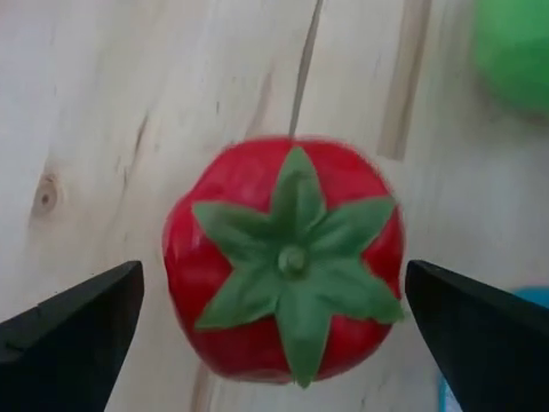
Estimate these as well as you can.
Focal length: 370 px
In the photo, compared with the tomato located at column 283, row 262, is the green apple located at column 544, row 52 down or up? up
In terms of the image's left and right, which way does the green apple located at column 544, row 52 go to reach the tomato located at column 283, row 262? left
